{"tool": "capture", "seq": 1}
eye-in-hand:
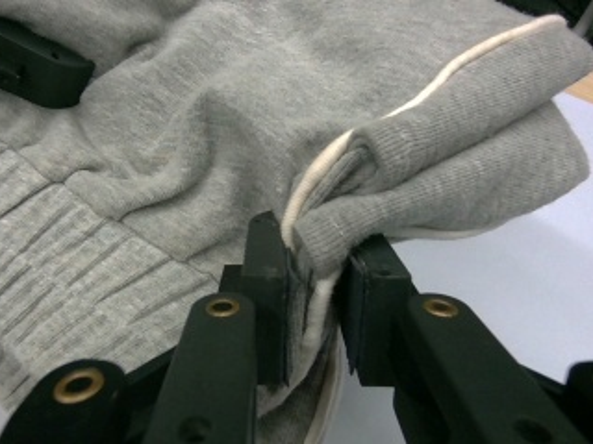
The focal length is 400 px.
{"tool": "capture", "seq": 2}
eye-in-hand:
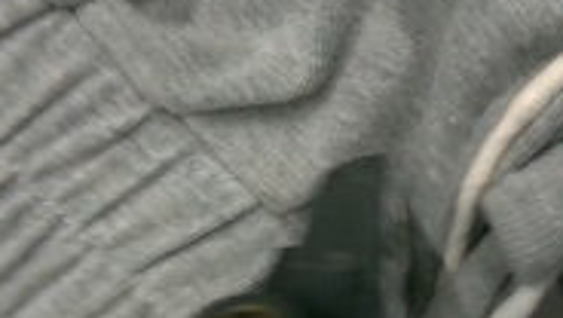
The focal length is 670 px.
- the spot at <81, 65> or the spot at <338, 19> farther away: the spot at <81, 65>
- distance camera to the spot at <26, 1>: 6.3 in
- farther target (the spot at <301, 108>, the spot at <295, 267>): the spot at <301, 108>
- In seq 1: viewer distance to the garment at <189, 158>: 4.7 in
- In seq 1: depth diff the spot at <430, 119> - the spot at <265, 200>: -1.0 in
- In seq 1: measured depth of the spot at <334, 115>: 3.8 in
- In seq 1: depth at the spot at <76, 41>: 6.0 in
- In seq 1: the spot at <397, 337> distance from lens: 2.9 in
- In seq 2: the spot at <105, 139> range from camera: 5.3 in
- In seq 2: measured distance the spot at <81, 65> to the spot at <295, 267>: 3.6 in
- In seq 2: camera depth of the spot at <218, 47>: 5.4 in
